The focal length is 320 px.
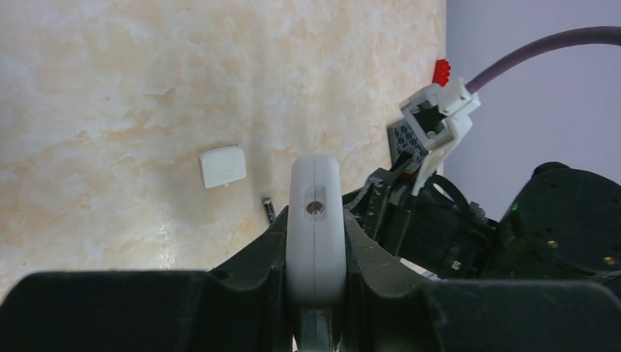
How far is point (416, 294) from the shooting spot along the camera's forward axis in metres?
0.041

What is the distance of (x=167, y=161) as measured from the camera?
28.9 cm

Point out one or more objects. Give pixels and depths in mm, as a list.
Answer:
- remote control [315, 186]: 104 mm

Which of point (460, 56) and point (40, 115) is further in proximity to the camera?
point (460, 56)

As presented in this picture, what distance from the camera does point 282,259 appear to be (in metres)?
0.091

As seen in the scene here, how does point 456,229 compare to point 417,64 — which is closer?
point 456,229

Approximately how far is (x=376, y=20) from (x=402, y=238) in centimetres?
41.8

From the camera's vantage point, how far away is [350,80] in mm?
477

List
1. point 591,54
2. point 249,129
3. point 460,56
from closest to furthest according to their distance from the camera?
point 249,129
point 591,54
point 460,56

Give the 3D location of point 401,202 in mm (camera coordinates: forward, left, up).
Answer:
(222, -63, -19)

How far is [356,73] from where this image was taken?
48.9 cm

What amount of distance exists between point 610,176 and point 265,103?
0.664 meters

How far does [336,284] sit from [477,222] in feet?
0.602

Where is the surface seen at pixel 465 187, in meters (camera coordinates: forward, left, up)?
(0.772, -0.377, -0.027)

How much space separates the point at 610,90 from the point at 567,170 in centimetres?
62.2

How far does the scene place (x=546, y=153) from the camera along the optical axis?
25.88 inches

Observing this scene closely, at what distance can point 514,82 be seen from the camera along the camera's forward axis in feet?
2.273

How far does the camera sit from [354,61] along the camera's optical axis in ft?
1.587
